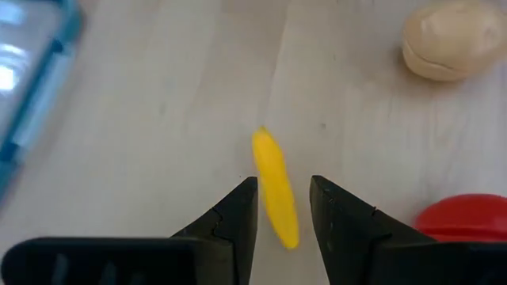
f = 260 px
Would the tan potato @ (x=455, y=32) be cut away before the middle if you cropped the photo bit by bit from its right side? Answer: Yes.
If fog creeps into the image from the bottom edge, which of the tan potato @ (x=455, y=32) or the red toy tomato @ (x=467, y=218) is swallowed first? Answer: The red toy tomato.
